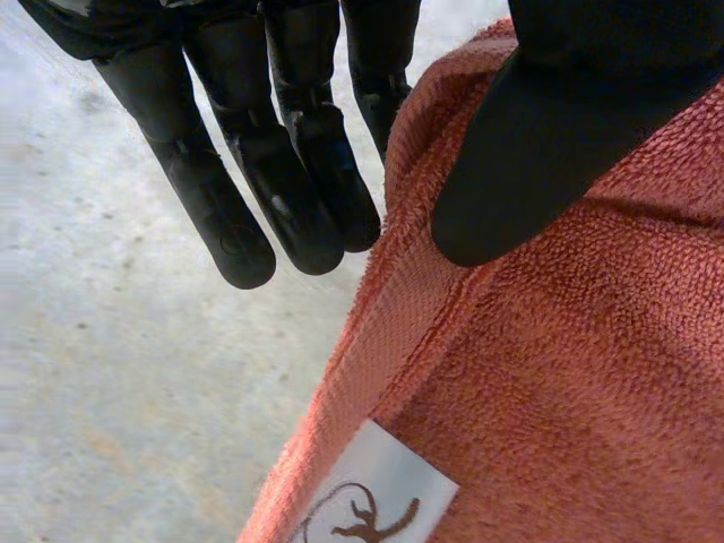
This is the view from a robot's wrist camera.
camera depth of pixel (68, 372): 58.1 centimetres.
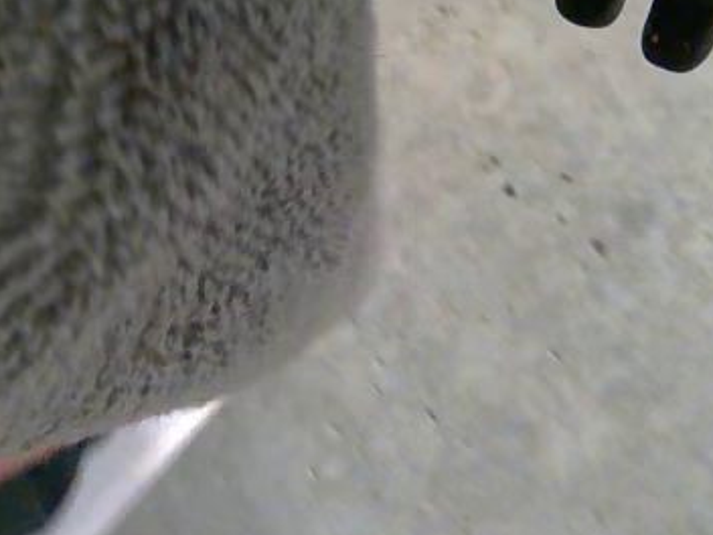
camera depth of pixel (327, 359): 58.3 centimetres.
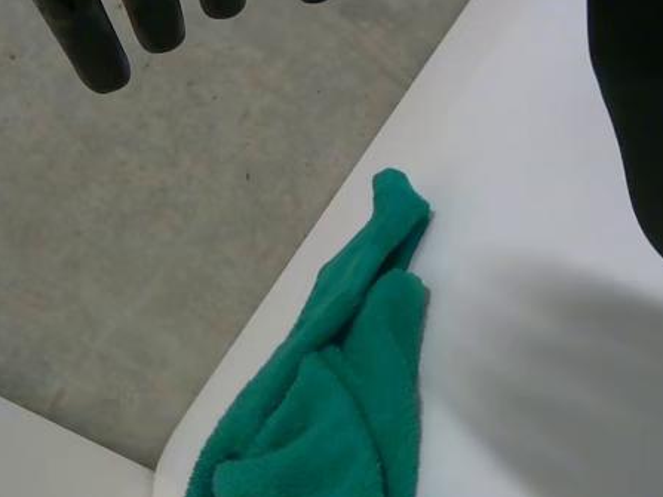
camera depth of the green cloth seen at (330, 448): 30.3 centimetres.
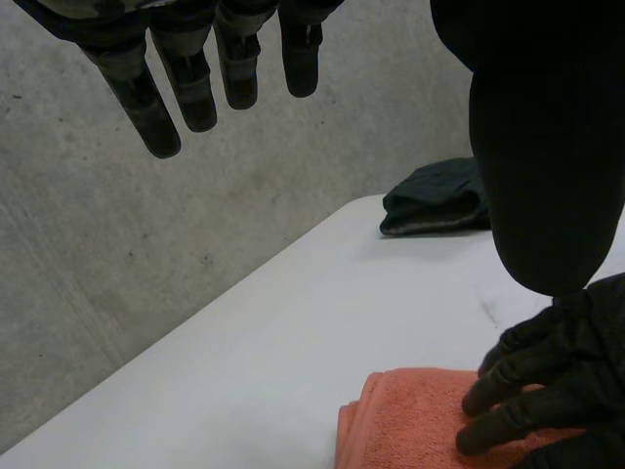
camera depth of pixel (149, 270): 65.8 centimetres.
